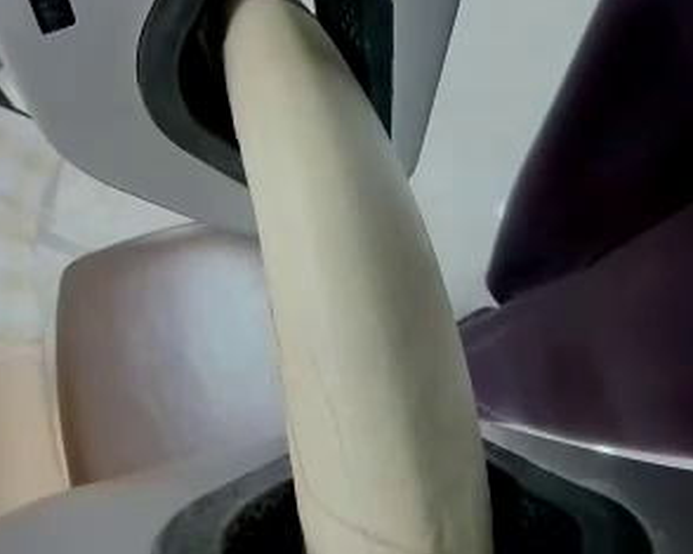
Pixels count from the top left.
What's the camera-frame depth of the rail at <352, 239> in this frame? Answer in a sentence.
The camera sees the rail at <352, 239> at a depth of 6.3 cm.
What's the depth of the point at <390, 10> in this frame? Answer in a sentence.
The camera sees the point at <390, 10> at a depth of 6.8 cm.
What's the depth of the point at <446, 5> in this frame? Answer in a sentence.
The camera sees the point at <446, 5> at a depth of 7.0 cm.
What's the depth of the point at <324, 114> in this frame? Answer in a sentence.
The camera sees the point at <324, 114> at a depth of 6.7 cm.
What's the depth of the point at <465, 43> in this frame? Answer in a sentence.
The camera sees the point at <465, 43> at a depth of 88.2 cm.
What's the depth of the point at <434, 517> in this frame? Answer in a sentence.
The camera sees the point at <434, 517> at a depth of 5.5 cm.
